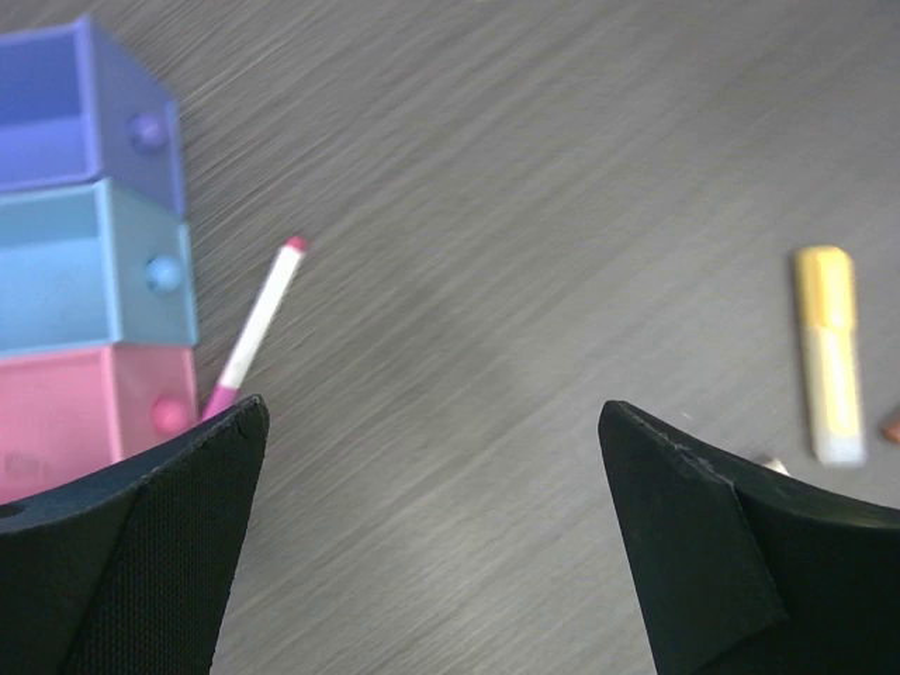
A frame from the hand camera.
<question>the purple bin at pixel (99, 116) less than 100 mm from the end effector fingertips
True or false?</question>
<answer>false</answer>
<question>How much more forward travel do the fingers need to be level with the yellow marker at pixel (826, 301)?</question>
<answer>120 mm</answer>
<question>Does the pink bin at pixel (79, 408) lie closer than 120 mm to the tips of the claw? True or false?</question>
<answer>false</answer>
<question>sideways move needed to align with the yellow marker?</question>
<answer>205 mm right</answer>
